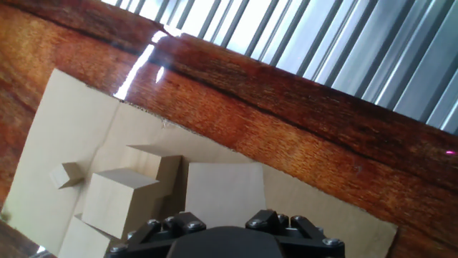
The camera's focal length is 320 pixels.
Real-world size, the plain pale wooden cube at (67,175) vs the block at (123,192): the larger one is the block.
With the camera unmoved, the horizontal direction the block at (123,192) must move in to be centred is right.
To sit at the horizontal centre of the frame, the plain pale wooden cube at (67,175) should move right.
